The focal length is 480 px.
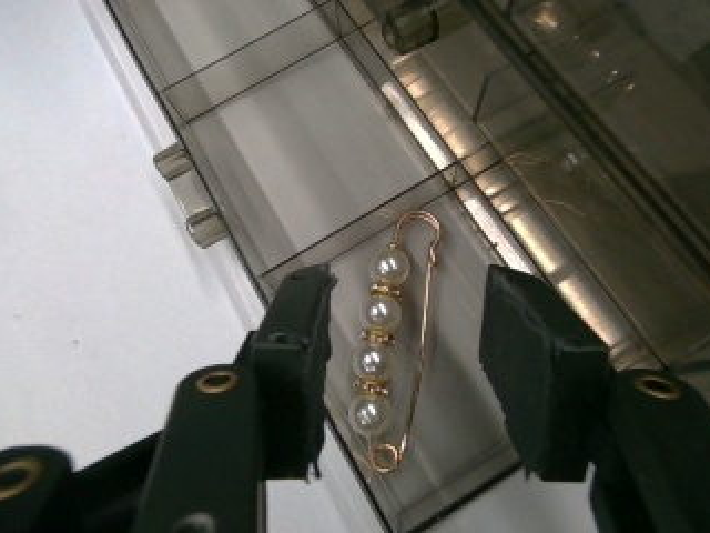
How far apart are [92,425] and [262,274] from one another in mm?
67

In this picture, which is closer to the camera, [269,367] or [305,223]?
[269,367]

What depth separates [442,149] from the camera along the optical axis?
15.8 cm

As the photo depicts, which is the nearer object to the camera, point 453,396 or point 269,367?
point 269,367

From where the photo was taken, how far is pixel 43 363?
0.149 metres

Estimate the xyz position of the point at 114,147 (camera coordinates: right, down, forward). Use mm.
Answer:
(-86, -42, 172)

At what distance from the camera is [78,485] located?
60mm

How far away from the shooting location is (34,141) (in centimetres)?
17.5

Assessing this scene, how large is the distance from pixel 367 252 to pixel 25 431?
115mm

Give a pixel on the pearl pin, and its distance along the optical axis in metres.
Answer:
(391, 343), 0.140 metres

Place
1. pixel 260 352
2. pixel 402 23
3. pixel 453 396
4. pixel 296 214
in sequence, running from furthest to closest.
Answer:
pixel 296 214
pixel 453 396
pixel 402 23
pixel 260 352

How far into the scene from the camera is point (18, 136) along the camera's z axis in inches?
6.95

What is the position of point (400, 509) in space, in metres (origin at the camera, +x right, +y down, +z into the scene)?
(0.012, 0.065, 0.129)

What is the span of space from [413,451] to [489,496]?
0.076ft

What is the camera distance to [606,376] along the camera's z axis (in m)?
0.068

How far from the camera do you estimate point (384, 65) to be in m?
0.167

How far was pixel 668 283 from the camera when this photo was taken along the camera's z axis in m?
0.086

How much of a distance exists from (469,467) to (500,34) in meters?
0.107
